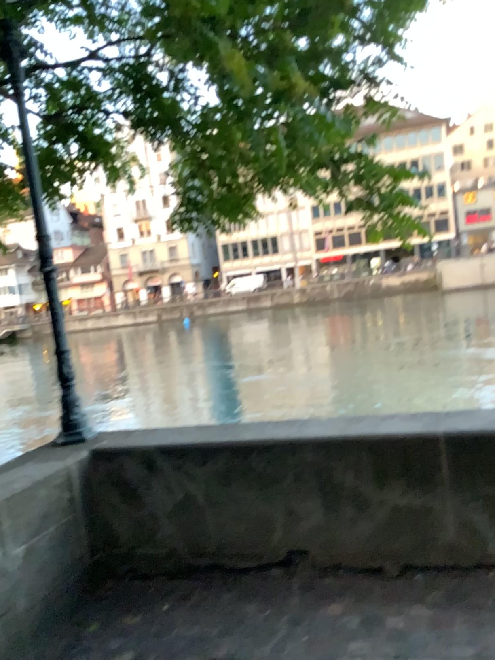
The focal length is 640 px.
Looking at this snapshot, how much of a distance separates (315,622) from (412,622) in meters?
0.43

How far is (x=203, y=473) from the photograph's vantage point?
3509 millimetres

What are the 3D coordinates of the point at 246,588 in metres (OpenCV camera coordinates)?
(-0.01, 1.34, 3.29)

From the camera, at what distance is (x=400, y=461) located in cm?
313

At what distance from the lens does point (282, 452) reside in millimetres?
3333

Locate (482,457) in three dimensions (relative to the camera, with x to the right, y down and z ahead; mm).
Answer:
(1108, 605, 2997)

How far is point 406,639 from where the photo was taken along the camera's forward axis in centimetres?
260

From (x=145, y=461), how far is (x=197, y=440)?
0.32m

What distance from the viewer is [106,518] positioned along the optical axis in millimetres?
3659

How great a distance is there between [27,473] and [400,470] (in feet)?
6.02

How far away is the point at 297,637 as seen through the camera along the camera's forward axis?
9.05ft

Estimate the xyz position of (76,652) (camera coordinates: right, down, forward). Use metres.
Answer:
(-0.81, 1.52, 2.99)

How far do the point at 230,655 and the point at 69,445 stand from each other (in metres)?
1.53

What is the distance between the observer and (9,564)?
9.53ft

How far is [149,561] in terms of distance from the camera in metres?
3.62

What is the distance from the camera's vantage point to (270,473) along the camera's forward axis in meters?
3.38
